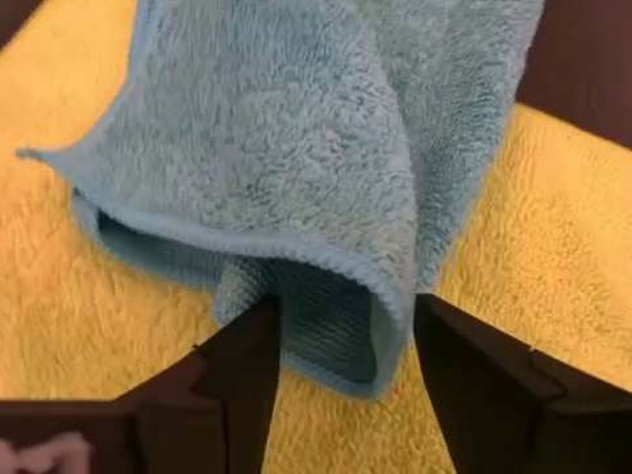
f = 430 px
### how much distance between gripper fingers and the turquoise towel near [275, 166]
Report lengths in centimetres.
roughly 4.1cm

